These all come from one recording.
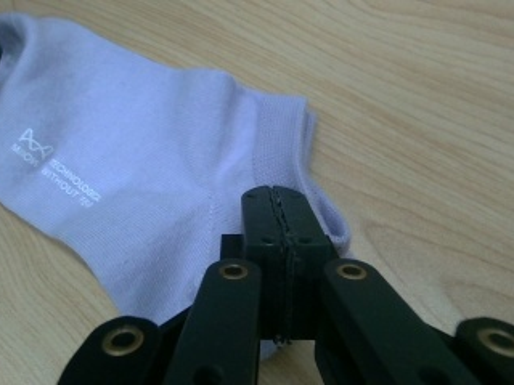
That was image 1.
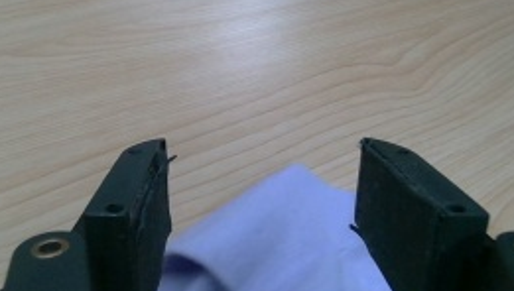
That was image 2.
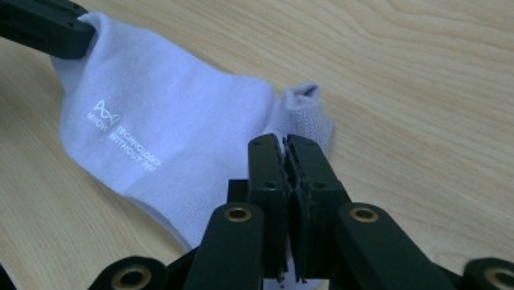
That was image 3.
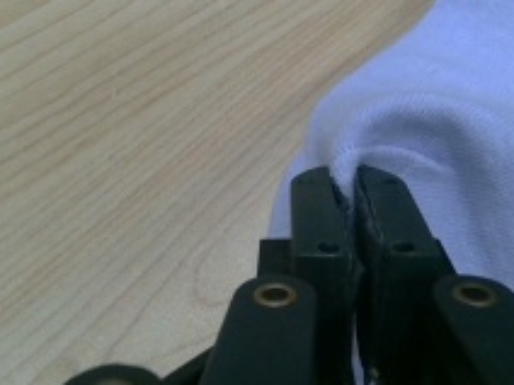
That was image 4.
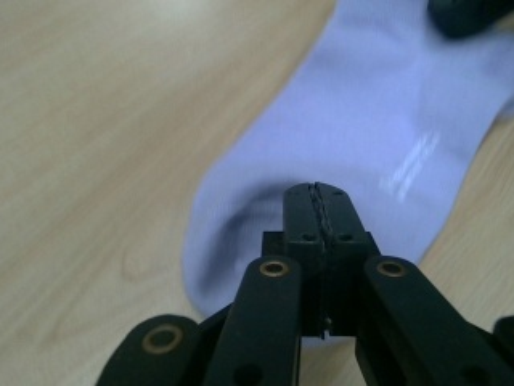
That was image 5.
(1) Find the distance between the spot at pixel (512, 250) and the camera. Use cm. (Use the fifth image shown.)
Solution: The spot at pixel (512, 250) sits about 13.0 centimetres away.
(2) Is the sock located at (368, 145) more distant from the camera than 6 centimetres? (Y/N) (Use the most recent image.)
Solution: Y
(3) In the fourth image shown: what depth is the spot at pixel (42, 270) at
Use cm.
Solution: The depth is 14.3 centimetres.
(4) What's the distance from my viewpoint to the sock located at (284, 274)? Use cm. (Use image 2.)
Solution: The camera is 17.1 centimetres from the sock located at (284, 274).
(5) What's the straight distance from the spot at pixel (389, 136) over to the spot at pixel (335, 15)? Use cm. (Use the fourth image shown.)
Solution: About 8.1 centimetres apart.
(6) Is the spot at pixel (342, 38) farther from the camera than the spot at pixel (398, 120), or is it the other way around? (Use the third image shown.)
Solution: My answer is the spot at pixel (342, 38).
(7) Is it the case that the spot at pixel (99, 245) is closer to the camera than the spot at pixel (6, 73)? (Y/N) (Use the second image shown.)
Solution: Y
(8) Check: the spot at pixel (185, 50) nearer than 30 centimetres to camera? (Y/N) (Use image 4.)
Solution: Y
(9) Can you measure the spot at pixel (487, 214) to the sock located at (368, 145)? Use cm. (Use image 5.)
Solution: 5.6 centimetres
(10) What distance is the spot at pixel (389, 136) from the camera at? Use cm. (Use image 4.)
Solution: 11.1 centimetres or so.
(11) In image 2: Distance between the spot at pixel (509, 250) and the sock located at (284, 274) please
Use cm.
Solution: They're about 11.3 centimetres apart.
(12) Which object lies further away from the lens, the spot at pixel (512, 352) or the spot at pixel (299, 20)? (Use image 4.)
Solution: The spot at pixel (299, 20) is the farther one.
